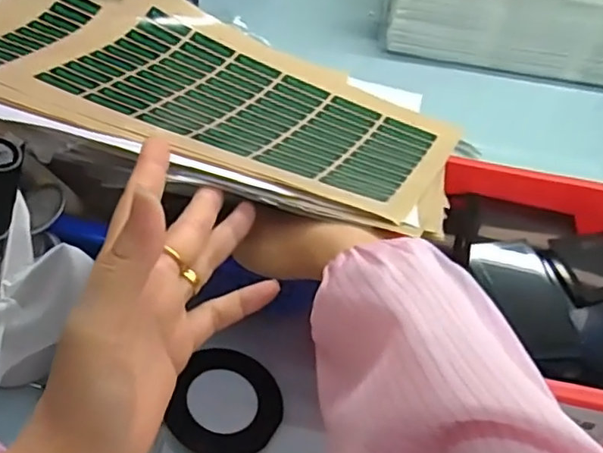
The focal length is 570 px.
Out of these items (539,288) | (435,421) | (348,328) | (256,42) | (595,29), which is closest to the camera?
(435,421)

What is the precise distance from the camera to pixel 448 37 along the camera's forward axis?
737mm

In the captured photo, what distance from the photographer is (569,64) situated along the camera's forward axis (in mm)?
735

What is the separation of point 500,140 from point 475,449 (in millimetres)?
757

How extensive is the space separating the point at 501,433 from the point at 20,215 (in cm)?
25.8

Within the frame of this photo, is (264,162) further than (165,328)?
Yes

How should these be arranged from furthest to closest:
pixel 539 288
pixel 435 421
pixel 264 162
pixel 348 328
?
pixel 539 288
pixel 264 162
pixel 348 328
pixel 435 421

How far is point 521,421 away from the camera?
0.695ft

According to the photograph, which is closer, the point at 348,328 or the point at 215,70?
the point at 348,328

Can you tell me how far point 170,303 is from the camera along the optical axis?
0.873 ft

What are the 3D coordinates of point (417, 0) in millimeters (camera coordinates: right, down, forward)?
(127, -256, 706)

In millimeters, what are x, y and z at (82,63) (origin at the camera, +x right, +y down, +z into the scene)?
(-161, -120, 414)

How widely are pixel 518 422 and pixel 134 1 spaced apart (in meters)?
0.430

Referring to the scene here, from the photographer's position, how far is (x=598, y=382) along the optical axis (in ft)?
1.344

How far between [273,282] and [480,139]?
2.249 ft

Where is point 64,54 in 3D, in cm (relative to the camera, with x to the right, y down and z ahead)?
(-17.7, -12.8, 42.0)

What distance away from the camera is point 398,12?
2.348ft

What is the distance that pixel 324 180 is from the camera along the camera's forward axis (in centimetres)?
33.6

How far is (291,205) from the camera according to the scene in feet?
1.016

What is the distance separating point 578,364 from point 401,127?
203 millimetres

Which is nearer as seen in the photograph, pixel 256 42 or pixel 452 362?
pixel 452 362

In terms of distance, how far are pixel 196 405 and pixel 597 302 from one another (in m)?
0.288

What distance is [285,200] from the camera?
31.1cm
